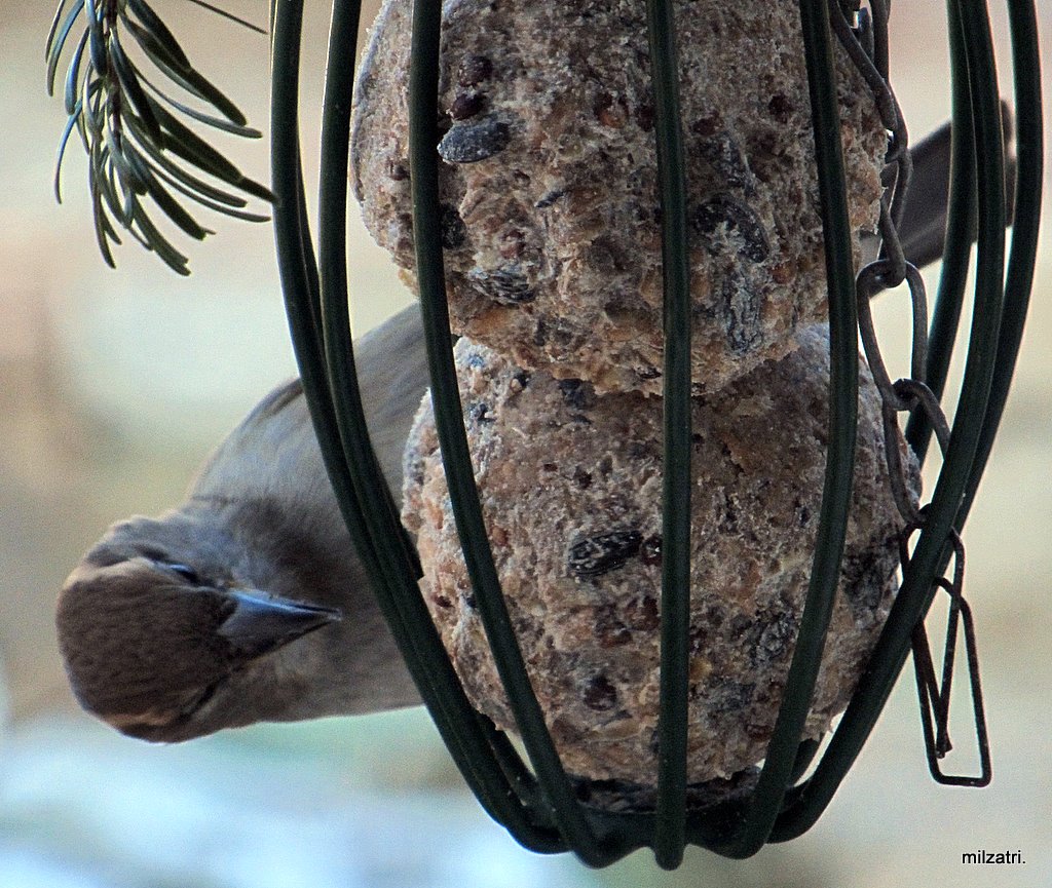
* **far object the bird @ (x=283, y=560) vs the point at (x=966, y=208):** The bird @ (x=283, y=560)
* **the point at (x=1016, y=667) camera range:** 347 millimetres
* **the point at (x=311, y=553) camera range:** 268 millimetres
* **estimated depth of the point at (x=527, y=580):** 174 millimetres
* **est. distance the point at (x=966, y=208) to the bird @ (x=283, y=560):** 115 millimetres
